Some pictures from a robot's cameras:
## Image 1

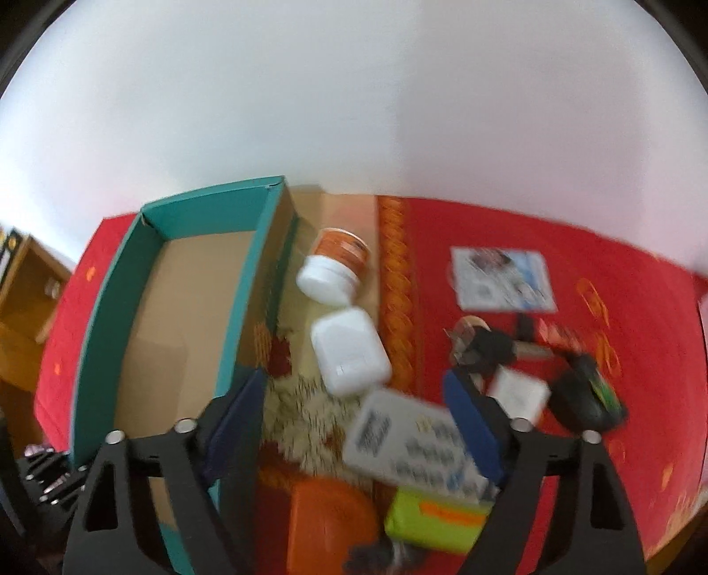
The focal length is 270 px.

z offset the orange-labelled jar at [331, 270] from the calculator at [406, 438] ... 3.7 cm
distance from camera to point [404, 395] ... 17.2 cm
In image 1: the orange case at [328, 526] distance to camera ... 10.8 cm
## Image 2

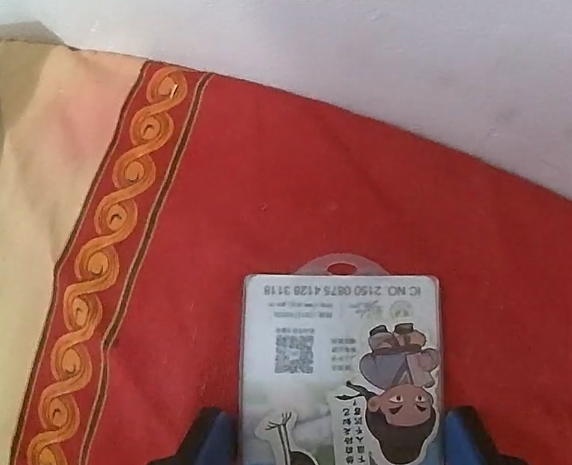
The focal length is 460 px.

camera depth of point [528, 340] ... 11.5 cm
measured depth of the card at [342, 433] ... 10.8 cm
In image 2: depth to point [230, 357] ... 12.4 cm
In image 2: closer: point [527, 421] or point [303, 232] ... Point [527, 421]
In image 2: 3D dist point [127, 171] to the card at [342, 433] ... 10.9 cm
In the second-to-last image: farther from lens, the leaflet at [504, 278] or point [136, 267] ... Point [136, 267]
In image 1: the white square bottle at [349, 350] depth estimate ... 17.1 cm
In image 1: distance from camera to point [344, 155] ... 22.0 cm
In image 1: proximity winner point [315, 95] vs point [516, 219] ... Point [315, 95]
